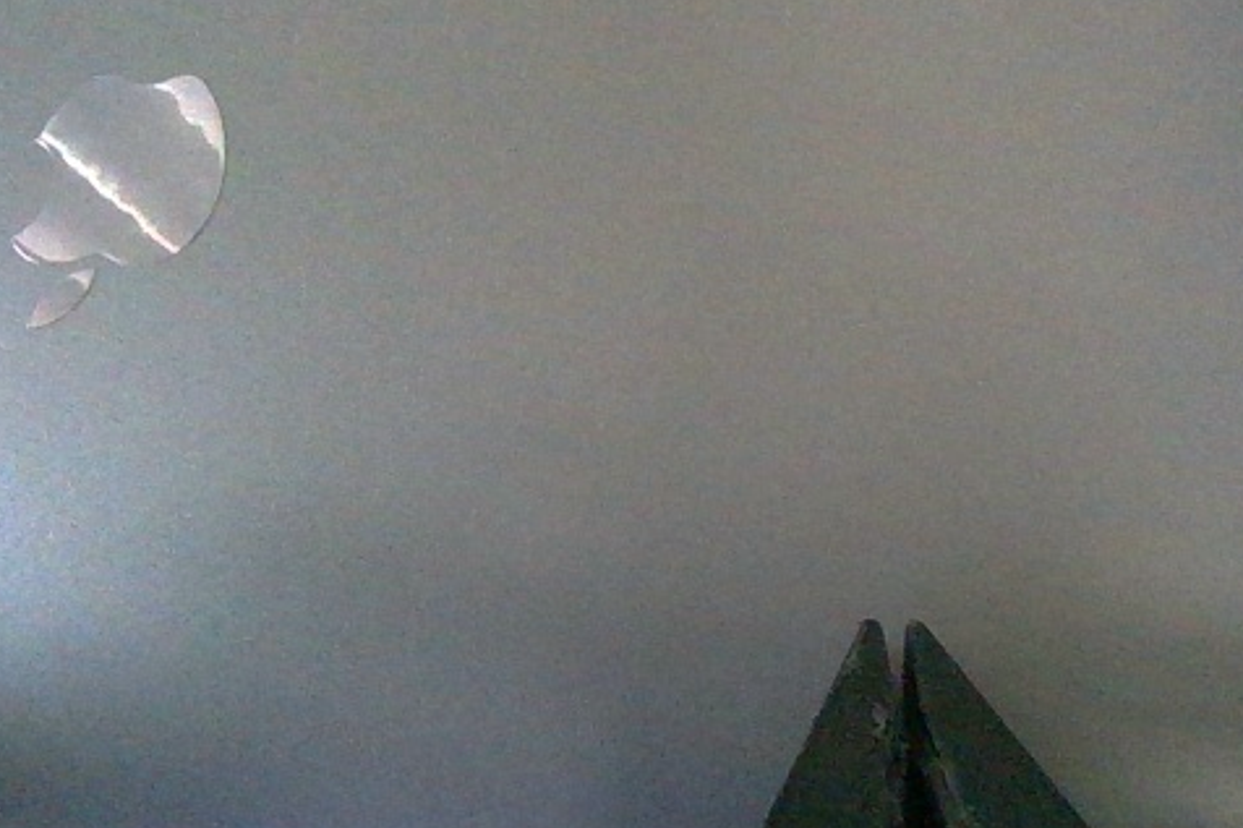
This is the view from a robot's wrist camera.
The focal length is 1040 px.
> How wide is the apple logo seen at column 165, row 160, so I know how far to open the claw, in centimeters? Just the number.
2.1
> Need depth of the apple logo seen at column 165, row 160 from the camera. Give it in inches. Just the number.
4.5
